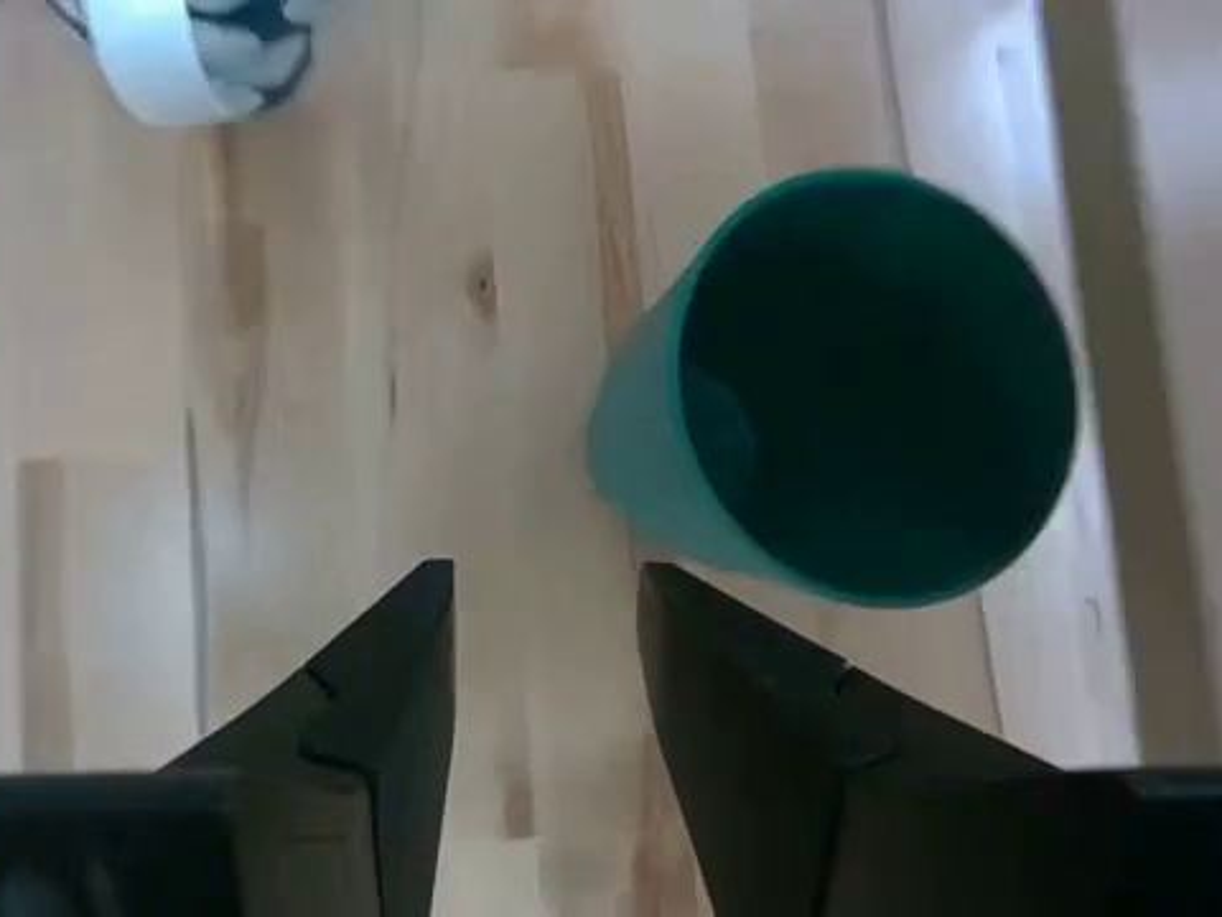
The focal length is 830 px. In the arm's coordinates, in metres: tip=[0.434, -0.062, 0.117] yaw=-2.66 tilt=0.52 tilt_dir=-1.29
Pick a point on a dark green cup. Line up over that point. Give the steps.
Dark green cup: pixel (838, 383)
Where the gripper would land: (475, 589)
Error right in the image ≈ 0.084 m
Error up in the image ≈ 0.051 m
Image right, in the arm's axes = (cos(yaw), sin(yaw)) = (cos(-2.66), sin(-2.66)) = (-0.886, -0.463)
Image up, in the arm's axes = (-sin(yaw), cos(yaw)) = (0.463, -0.886)
Move = error right · image right + error up · image up = 0.084 · (-0.886, -0.463) + 0.051 · (0.463, -0.886) = (-0.051, -0.084) m
Goal = tip + move = (0.434, -0.062) + (-0.051, -0.084) = (0.383, -0.146) m
Distance to move = √((-0.051)² + (-0.084)²) = 0.098 m
Already lined up (within 0.02 m)? 0.098 ≥ 0.02, so no
